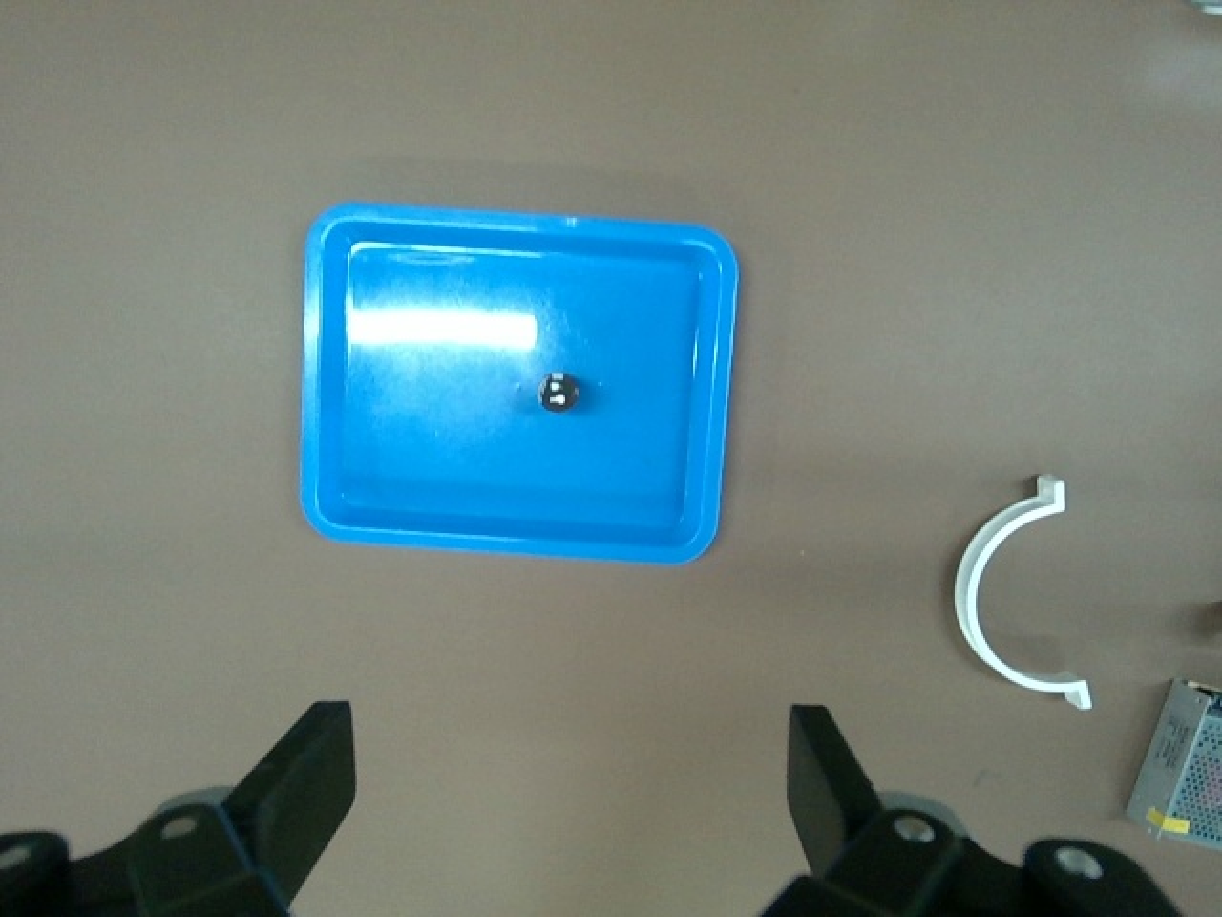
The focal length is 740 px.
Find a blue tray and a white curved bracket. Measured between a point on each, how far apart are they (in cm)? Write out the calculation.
Blue tray: pixel (516, 373), depth: about 60.2 cm
White curved bracket: pixel (1051, 488), depth: about 59.6 cm
Offset in the image plane: about 44.4 cm
Depth offset = 60.2 - 59.6 = 0.6 cm
Straight-line distance = sqrt(offset in the image plane^2 + depth offset^2) = sqrt(44.4^2 + 0.6^2) = 44.4 cm
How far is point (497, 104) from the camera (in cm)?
57.9
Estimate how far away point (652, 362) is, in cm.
60.1
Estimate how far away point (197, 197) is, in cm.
58.6
